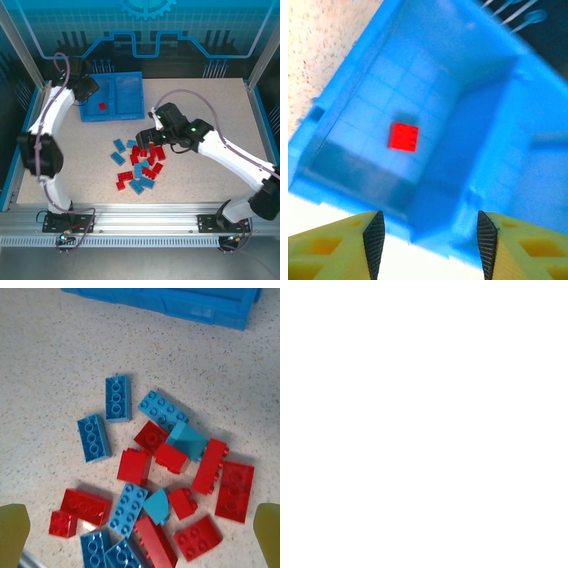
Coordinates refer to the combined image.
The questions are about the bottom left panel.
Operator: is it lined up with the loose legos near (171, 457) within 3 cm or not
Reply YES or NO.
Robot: NO
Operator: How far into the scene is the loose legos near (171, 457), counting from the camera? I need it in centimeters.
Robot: 24.1 cm
